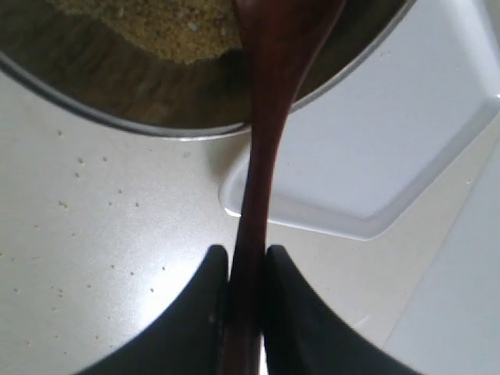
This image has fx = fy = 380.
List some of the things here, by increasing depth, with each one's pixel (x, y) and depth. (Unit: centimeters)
1. metal pan: [79, 65], 9.6 cm
2. brown granular food: [184, 31], 12.2 cm
3. white plastic tray: [351, 160], 29.8 cm

